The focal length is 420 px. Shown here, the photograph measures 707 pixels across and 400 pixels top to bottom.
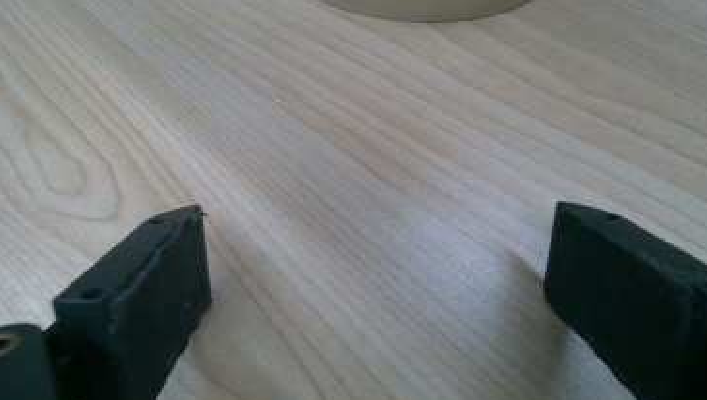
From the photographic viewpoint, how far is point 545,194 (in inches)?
4.57

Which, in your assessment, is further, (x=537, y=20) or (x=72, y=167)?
(x=537, y=20)

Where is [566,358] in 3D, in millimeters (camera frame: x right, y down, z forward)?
(48, 36, 96)

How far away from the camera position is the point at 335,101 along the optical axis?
0.130m

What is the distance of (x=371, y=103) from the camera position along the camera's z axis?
130 mm

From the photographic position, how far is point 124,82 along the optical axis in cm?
13.1

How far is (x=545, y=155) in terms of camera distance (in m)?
0.122

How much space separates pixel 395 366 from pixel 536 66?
105 mm

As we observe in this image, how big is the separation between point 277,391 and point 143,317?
1.63 inches

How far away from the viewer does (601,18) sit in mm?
150

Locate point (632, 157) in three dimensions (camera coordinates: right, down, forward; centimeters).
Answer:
(8.0, -1.2, 12.2)

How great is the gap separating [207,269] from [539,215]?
8.6 cm

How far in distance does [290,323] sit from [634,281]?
68mm

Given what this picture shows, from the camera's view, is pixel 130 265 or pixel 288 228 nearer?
pixel 130 265

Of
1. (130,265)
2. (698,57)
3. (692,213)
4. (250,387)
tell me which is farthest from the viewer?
(698,57)

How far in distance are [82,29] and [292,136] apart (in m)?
0.089

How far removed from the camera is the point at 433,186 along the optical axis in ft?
0.382

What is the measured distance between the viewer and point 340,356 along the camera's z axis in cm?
9.5

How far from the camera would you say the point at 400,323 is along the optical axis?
0.099 m

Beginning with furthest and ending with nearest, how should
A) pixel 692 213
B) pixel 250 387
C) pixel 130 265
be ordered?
pixel 692 213 → pixel 250 387 → pixel 130 265

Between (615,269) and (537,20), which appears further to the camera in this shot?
(537,20)

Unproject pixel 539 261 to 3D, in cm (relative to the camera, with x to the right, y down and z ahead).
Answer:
(4.7, 1.6, 10.7)

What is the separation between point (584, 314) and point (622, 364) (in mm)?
11
